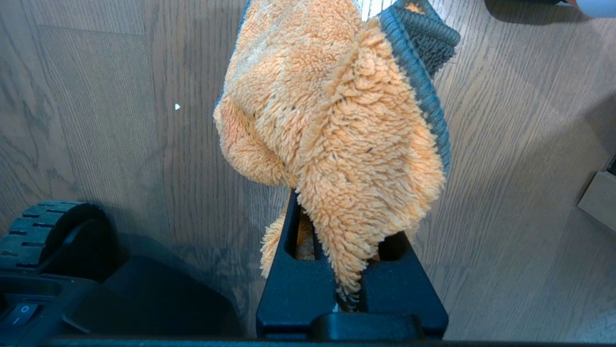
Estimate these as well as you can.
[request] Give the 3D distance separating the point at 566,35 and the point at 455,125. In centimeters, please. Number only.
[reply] 15
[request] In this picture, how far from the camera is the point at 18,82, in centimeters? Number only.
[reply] 39
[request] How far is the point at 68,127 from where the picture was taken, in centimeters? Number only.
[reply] 42
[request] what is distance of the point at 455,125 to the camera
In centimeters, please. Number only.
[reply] 40
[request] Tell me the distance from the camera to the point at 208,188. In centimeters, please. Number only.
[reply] 45
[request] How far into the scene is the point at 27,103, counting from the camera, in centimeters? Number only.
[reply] 40
